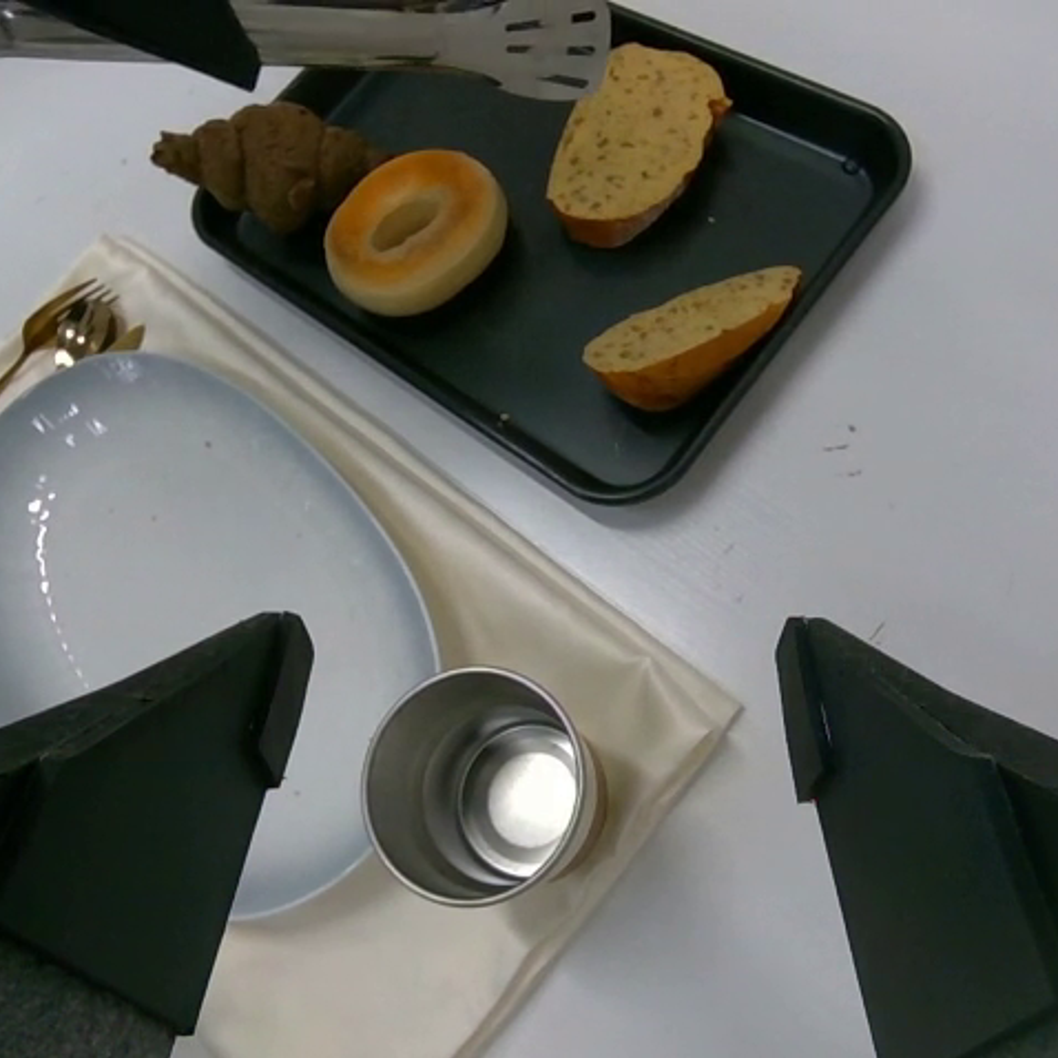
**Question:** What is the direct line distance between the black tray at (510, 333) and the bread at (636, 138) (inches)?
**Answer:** Approximately 4.6 inches

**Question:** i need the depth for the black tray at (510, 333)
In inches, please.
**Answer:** Approximately 17.4 inches

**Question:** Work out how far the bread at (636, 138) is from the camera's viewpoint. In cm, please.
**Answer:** Approximately 43.5 centimeters

